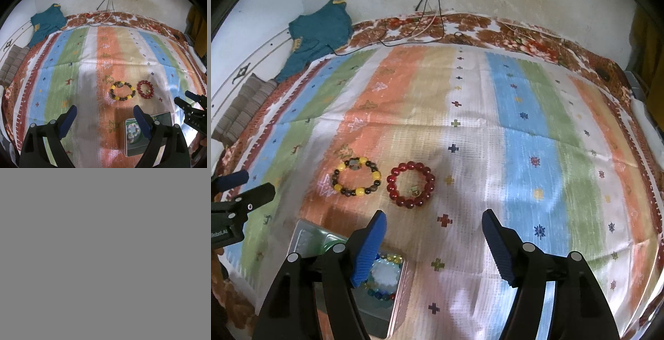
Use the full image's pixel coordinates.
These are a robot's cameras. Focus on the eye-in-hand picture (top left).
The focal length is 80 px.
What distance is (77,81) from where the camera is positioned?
0.260 m

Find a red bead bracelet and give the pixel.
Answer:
(145, 89)

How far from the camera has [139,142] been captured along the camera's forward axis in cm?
17.3

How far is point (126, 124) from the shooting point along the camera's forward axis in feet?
0.655

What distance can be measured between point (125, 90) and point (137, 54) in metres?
0.203

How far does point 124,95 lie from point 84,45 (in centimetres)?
30.3

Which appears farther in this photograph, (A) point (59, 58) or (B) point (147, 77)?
(A) point (59, 58)

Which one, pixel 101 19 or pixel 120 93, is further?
pixel 101 19

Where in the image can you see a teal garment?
[46, 24]

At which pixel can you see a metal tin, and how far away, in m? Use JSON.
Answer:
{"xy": [168, 115], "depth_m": 0.157}

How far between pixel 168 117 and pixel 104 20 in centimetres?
80.1

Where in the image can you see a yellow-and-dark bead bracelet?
[122, 90]

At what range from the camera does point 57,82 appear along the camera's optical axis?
0.258 meters

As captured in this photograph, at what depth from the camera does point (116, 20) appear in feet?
1.808

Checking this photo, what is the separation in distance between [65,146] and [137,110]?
21.6 centimetres

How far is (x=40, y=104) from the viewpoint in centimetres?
21.1

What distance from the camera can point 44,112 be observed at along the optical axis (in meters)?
0.199

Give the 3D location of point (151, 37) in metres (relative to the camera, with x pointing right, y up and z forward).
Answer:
(0.365, 0.367, 0.459)

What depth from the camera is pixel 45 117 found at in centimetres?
19.1

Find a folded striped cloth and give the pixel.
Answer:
(13, 65)

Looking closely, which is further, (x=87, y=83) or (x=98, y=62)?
(x=98, y=62)

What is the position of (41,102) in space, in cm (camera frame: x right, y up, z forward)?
(-22.8, -6.2, 21.6)
